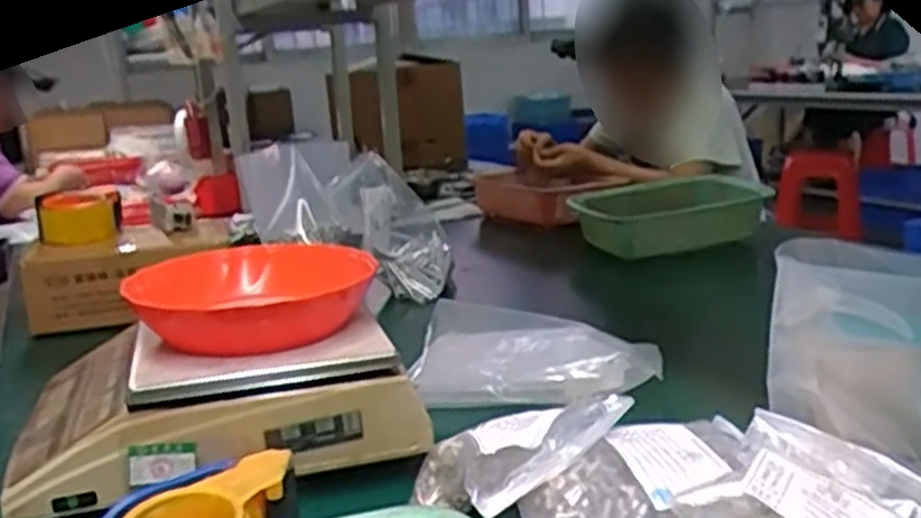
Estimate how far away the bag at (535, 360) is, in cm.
89.1
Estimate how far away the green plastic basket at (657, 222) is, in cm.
137.7
